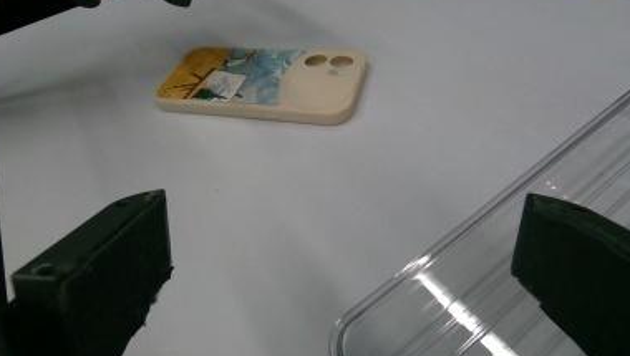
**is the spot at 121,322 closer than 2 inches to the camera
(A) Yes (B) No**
B

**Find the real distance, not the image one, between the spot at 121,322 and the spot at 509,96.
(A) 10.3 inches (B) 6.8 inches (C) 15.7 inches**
A

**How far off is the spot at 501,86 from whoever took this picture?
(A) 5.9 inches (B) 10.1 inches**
B

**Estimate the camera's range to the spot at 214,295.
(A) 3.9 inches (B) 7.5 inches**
B

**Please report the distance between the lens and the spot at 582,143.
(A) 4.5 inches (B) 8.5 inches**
B

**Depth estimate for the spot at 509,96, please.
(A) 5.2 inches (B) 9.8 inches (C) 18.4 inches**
B

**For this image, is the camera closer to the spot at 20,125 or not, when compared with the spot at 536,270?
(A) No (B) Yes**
A

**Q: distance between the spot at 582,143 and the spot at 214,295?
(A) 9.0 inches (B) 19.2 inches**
A

